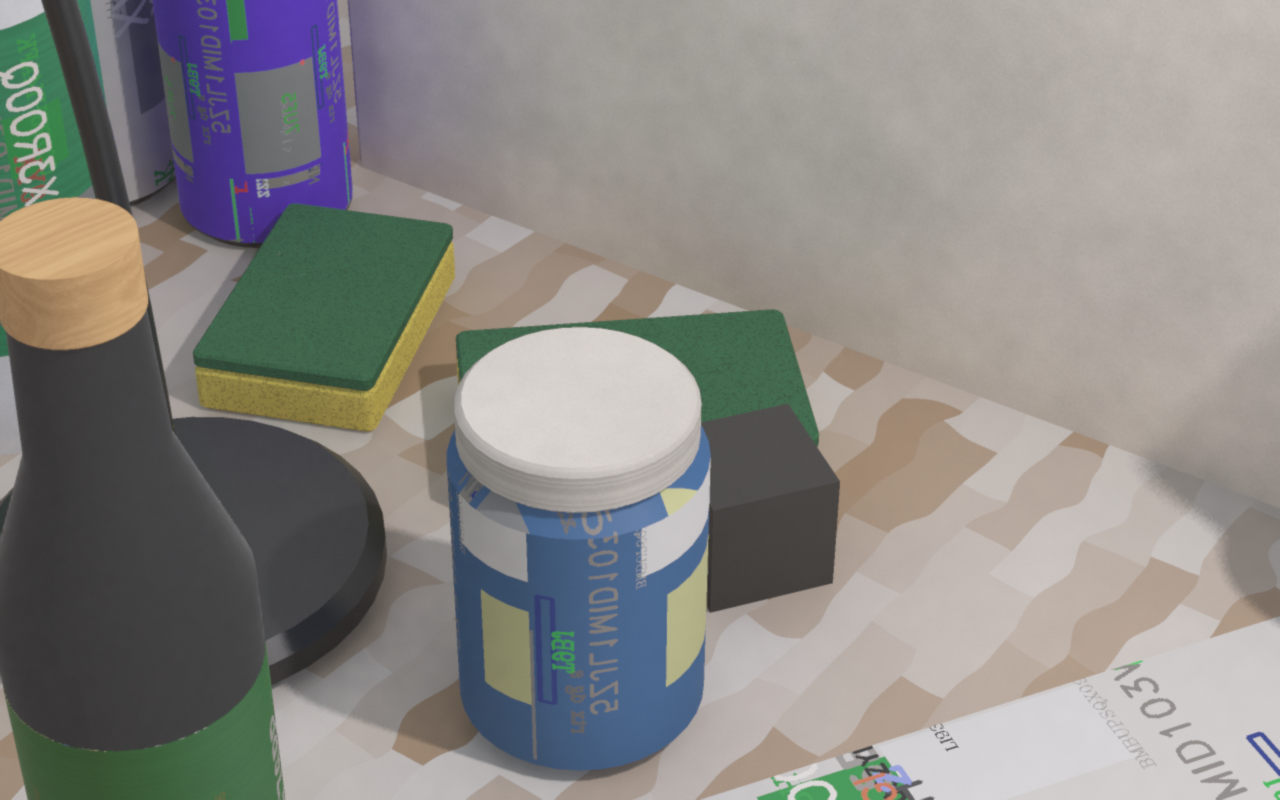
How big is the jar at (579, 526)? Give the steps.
True span: about 12.4 cm
Opposite edges: (579, 328), (579, 769)
Span in the image = 769 - 328 = 441 px
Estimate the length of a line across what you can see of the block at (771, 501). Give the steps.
True span: about 5.9 cm
Opposite edges: (769, 408), (774, 596)
Span in the image = sqrt((774 - 769)^2 + (596 - 408)^2) = 188 px
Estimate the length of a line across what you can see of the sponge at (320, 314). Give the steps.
True span: about 7.1 cm
Opposite edges: (226, 300), (426, 330)
Span in the image = sqrt((426 - 226)^2 + (330 - 300)^2) = 202 px
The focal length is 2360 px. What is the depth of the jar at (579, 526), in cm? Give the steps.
Depth = focal length * true span / span in the image = 2360 * 12.4 / 441 = 66.4 cm
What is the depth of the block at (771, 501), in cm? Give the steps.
Depth = focal length * true span / span in the image = 2360 * 5.9 / 188 = 74.1 cm
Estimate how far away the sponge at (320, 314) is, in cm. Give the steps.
Depth = focal length * true span / span in the image = 2360 * 7.1 / 202 = 83.0 cm
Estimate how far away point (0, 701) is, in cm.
69.7
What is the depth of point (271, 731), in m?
0.558
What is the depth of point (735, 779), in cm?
67.3
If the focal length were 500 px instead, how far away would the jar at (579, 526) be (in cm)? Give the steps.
Depth = focal length * true span / span in the image = 500 * 12.4 / 441 = 14.1 cm
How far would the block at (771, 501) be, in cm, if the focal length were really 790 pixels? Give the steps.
Depth = focal length * true span / span in the image = 790 * 5.9 / 188 = 24.8 cm
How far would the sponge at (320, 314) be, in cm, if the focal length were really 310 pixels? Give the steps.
Depth = focal length * true span / span in the image = 310 * 7.1 / 202 = 10.9 cm
